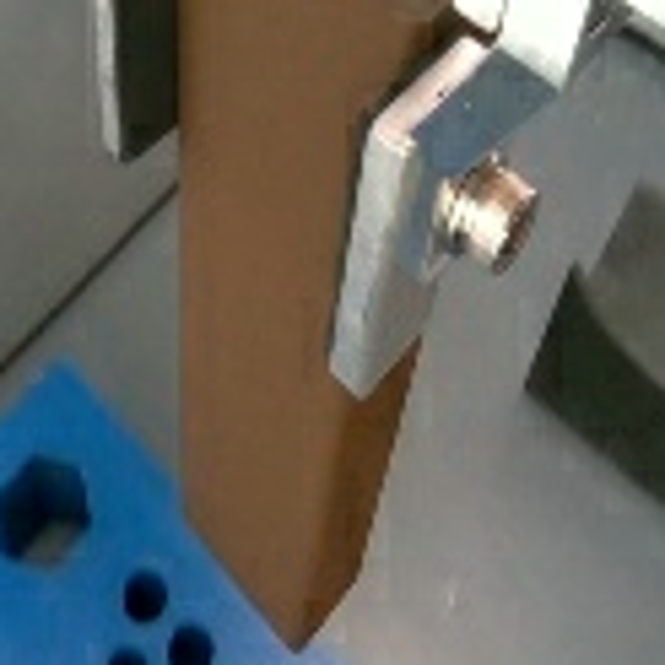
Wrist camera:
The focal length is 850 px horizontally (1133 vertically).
Prompt: Pixel x=191, y=62 and pixel x=89, y=148: which is further from the camera? Answer in a sentence.
Response: Of pixel x=191, y=62 and pixel x=89, y=148, the one with the larger depth is pixel x=89, y=148.

Prompt: Pixel x=56, y=489 and pixel x=267, y=435: which is further from the camera? Answer in a sentence.
Response: Of pixel x=56, y=489 and pixel x=267, y=435, the one with the larger depth is pixel x=56, y=489.

Prompt: Pixel x=608, y=289 and pixel x=300, y=105: which is further from the camera? Answer in a sentence.
Response: Of pixel x=608, y=289 and pixel x=300, y=105, the one with the larger depth is pixel x=608, y=289.

Prompt: Report the point-to-point distance between pixel x=300, y=105 and pixel x=56, y=489. Report lengths in metres. Tell me briefly.
Response: Straight-line distance, pixel x=300, y=105 to pixel x=56, y=489: 0.29 m.

